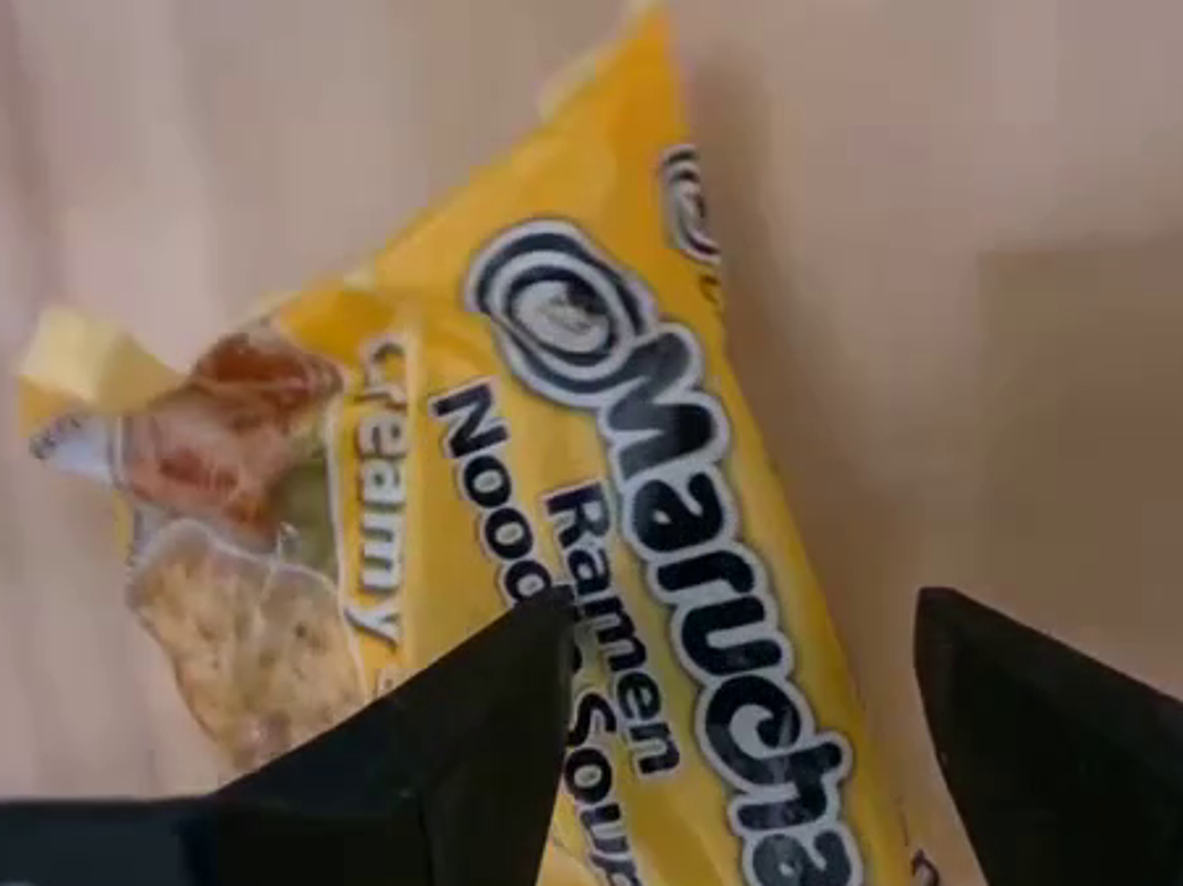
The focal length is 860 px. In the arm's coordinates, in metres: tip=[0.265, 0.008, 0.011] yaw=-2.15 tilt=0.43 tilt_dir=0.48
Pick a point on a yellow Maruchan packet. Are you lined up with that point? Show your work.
Yellow Maruchan packet: pixel (601, 522)
Where the gripper would land: (758, 617)
Offset right in the image ≈ -0.017 m
Offset up in the image ≈ 0.013 m
Image right, in the arm's axes = (cos(yaw), sin(yaw)) = (cos(-2.15), sin(-2.15)) = (-0.547, -0.837)
Image up, in the arm's axes = (-sin(yaw), cos(yaw)) = (0.837, -0.547)
Move = offset right · image right + offset up · image up = -0.017 · (-0.547, -0.837) + 0.013 · (0.837, -0.547) = (0.020, 0.007) m
Goal = tip + move = (0.265, 0.008) + (0.020, 0.007) = (0.285, 0.015) m
Length of the move = √(0.020² + 0.007²) = 0.021 m
Lined up (within 0.02 m)? 0.021 ≥ 0.02, so no
